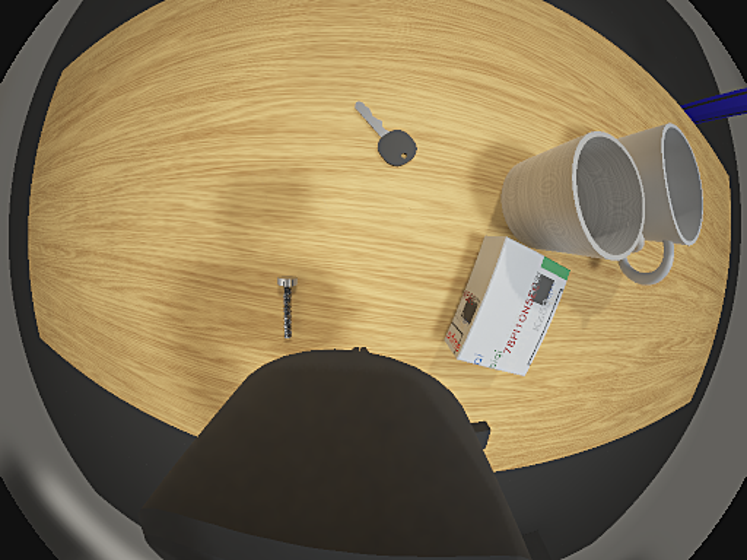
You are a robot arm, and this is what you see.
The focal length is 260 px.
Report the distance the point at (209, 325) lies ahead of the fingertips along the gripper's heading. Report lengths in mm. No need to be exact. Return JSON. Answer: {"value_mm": 44}
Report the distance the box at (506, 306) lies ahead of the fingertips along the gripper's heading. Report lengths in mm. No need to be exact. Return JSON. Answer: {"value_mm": 12}
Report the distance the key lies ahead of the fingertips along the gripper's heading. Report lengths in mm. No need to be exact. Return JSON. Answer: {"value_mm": 42}
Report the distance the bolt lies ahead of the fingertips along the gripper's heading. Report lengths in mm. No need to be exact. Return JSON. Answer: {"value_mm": 35}
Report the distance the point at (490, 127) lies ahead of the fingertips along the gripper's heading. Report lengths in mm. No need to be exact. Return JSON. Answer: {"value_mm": 46}
